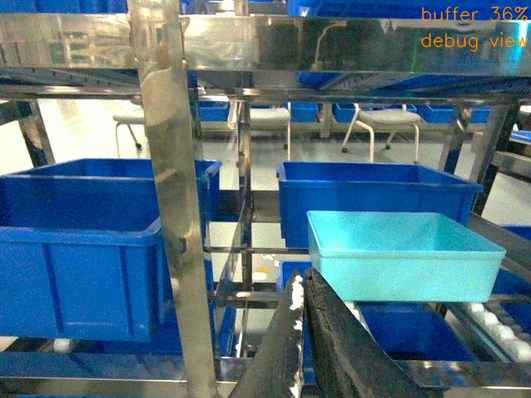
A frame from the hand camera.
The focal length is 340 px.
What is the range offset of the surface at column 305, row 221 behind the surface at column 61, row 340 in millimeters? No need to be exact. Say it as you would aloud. three hundred forty-four millimetres
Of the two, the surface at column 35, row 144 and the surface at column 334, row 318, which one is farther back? the surface at column 35, row 144
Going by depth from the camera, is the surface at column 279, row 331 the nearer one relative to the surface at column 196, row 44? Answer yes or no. yes
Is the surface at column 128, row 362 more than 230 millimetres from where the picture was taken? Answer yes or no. yes
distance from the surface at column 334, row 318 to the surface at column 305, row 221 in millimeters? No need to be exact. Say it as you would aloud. seven hundred fifty-two millimetres
